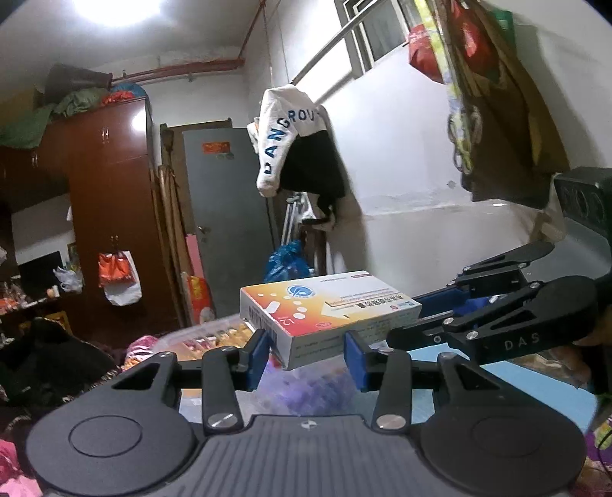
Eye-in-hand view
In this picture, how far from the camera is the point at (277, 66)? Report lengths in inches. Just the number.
73.1
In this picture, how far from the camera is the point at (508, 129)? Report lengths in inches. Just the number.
18.2
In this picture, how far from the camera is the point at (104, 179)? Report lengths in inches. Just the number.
73.7
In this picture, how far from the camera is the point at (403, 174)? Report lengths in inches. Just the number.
42.6
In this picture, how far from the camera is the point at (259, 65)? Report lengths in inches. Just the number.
86.0
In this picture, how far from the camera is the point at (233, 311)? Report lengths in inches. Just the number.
108.1
